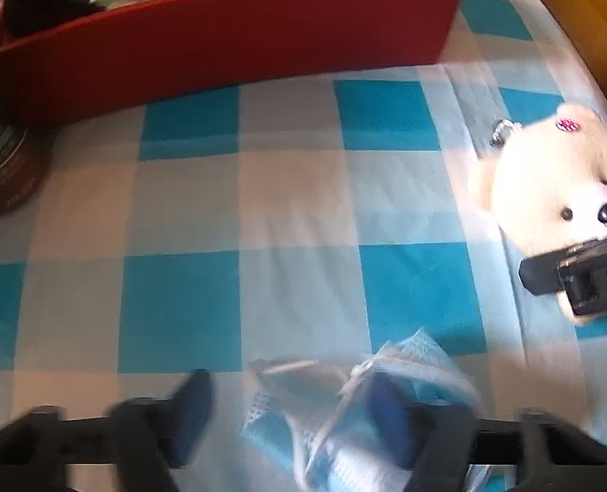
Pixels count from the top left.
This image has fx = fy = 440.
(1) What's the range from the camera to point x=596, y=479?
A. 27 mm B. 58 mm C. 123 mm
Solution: B
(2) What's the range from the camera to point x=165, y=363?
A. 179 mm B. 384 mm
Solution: A
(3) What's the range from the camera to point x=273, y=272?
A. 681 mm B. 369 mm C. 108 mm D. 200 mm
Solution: D
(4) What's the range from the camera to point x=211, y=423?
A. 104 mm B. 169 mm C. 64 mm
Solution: B
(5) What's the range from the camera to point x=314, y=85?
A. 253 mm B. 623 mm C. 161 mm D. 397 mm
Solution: A
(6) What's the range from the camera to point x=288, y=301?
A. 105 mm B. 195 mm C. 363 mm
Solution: B
